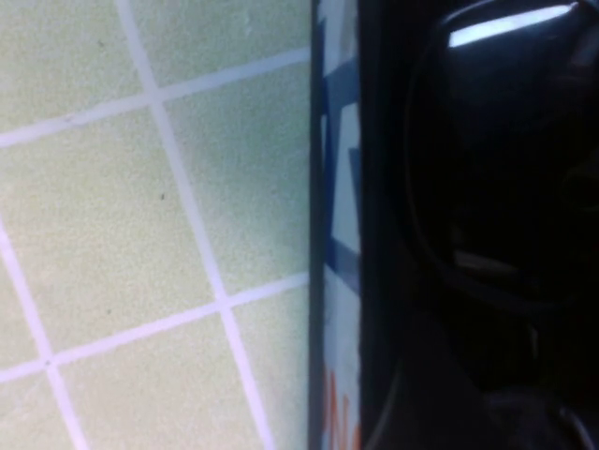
How long would a straight line from the spot at pixel (213, 279) to the spot at pixel (453, 55) be? Report lengths in cm. A rough figure will do. -> That's roughly 7 centimeters.
Distance, the spot at pixel (252, 375) to the spot at pixel (228, 251)? Report lengths in cm. A rough figure will do. -> Estimated: 3 centimeters.
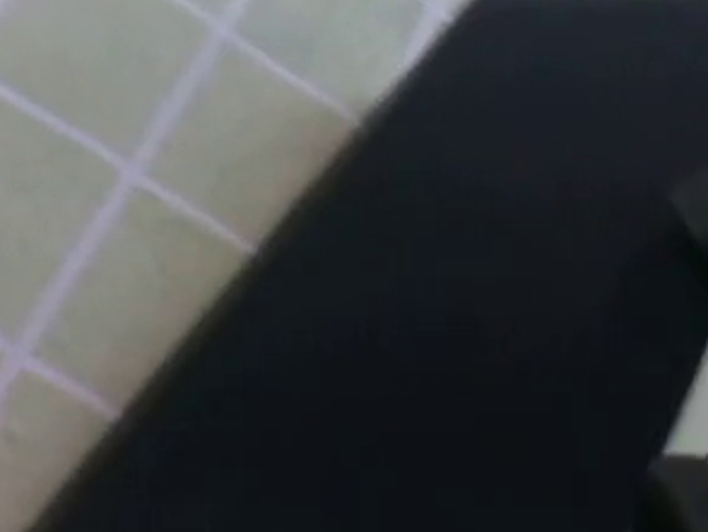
How long would a straight line from the spot at pixel (189, 222) to the spot at pixel (49, 143) be? Report lengths in cm. A rough figure will do. -> That's roughly 3 centimeters.
Distance, the spot at pixel (376, 54) to the spot at pixel (128, 191)? Report lengths in cm. A rough figure will do. -> Estimated: 8 centimeters.
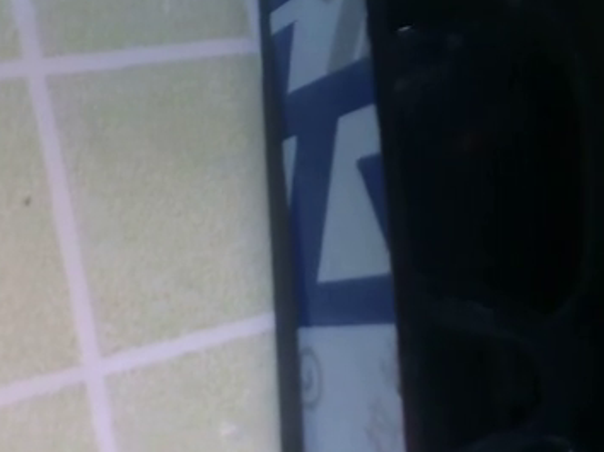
How long would a straight line from the case at (328, 193) to the spot at pixel (178, 195) be? Report lengths in cm. A rough figure will do. -> That's roughly 3 centimeters.
Distance, the spot at pixel (511, 52) to the spot at pixel (297, 58)? Report lengths in cm. A rough figure will do. -> Estimated: 5 centimeters.
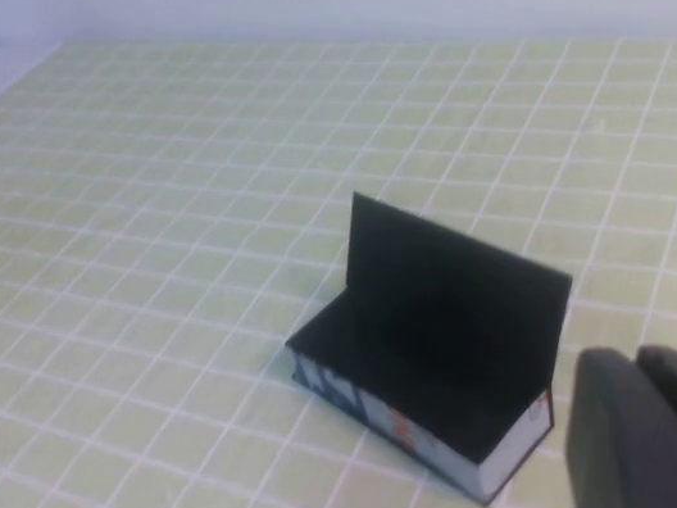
How long would a straight line from the spot at pixel (631, 255) to the case at (442, 353) be? Report lengths in cm. A rough figure will do. -> That's roughly 18 centimeters.
Distance, the spot at pixel (16, 491) to the spot at pixel (517, 352)? Report lengths in cm. A rough figure will do. -> Estimated: 35 centimeters.
